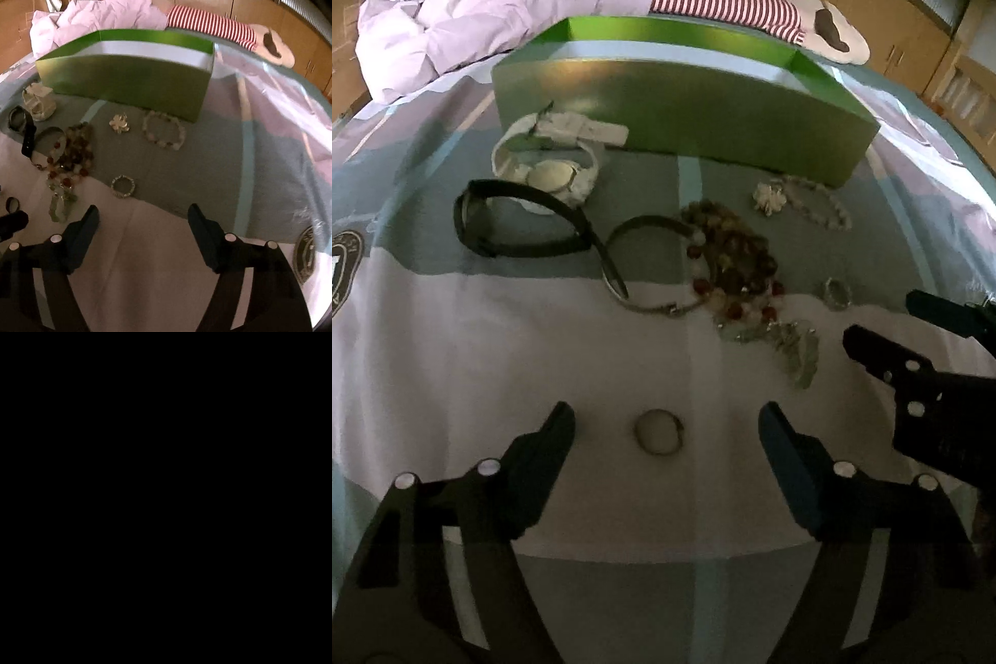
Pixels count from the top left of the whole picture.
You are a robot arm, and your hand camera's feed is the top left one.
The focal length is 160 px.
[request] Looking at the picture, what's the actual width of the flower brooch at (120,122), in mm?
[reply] 20 mm.
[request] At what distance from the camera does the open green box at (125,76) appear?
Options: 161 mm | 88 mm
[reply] 161 mm
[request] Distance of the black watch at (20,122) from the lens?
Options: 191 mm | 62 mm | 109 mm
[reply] 191 mm
